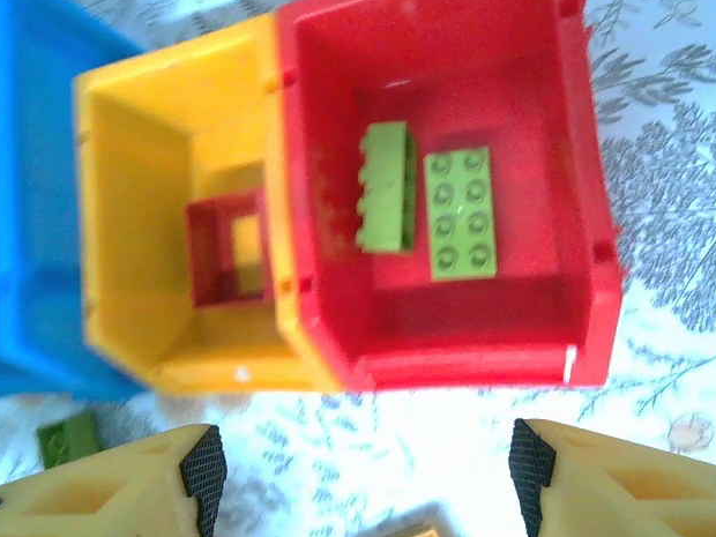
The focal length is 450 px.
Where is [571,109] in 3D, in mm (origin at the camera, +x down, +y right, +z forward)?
(-57, 76, 159)

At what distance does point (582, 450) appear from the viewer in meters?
0.074

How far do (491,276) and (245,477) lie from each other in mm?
197

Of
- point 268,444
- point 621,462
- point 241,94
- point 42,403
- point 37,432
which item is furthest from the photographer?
point 42,403

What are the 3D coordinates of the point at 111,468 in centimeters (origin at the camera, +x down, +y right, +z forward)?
(3.2, -3.9, 7.1)

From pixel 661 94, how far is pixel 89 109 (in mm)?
288

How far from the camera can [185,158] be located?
298 mm

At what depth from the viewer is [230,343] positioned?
0.286 meters

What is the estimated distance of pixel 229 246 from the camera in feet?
0.949

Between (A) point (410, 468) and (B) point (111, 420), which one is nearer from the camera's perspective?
(A) point (410, 468)

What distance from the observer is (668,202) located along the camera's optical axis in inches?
8.43

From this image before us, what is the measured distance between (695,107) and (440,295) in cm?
15.2

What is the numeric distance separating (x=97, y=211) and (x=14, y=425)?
0.775ft

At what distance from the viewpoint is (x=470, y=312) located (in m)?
0.240

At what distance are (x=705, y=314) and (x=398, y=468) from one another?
0.566 feet

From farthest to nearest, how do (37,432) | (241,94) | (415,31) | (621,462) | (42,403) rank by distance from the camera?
(42,403) → (37,432) → (241,94) → (415,31) → (621,462)

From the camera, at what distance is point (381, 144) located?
226 mm

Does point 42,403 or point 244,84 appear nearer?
point 244,84

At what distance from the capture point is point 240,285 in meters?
0.286

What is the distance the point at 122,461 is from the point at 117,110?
0.233 meters

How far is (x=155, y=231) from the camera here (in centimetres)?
27.0

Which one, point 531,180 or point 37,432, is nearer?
point 531,180

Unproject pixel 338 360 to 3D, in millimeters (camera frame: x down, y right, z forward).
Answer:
(43, -9, 208)
